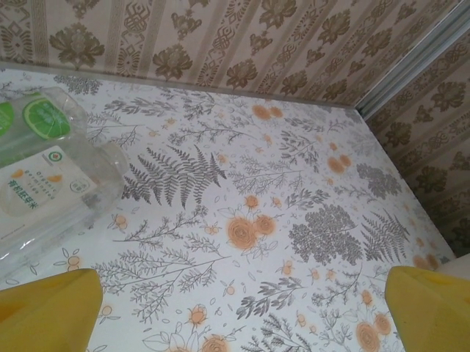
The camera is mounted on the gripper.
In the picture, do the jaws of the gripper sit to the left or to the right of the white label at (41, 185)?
right
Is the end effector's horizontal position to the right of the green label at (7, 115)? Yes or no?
yes
